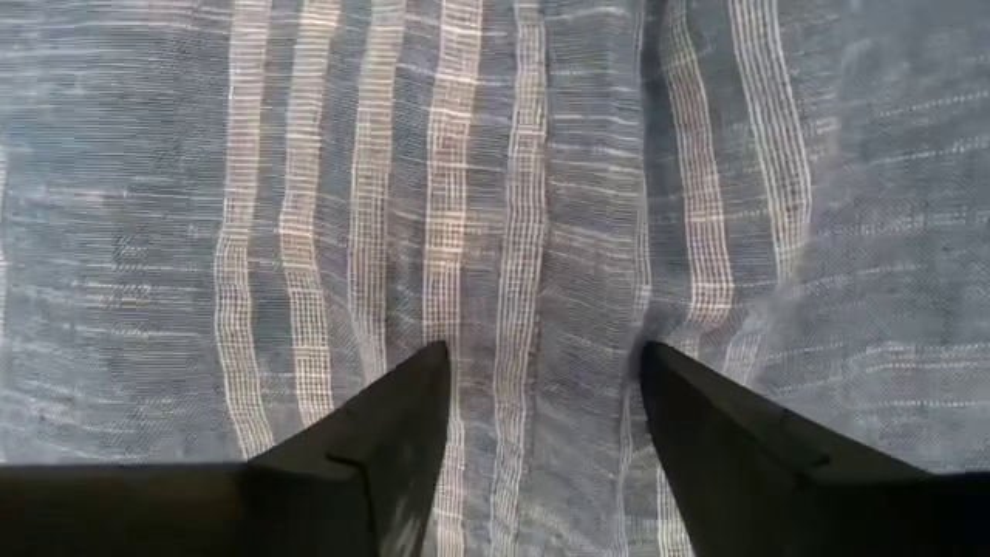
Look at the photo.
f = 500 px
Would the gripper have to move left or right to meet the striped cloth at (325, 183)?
left

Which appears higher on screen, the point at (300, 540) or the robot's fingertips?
the robot's fingertips

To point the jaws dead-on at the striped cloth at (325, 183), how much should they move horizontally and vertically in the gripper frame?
4.9 cm left, 3.7 cm up

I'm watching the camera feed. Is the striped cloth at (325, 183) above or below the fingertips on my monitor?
above

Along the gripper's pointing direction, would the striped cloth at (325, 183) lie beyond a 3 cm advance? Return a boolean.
false

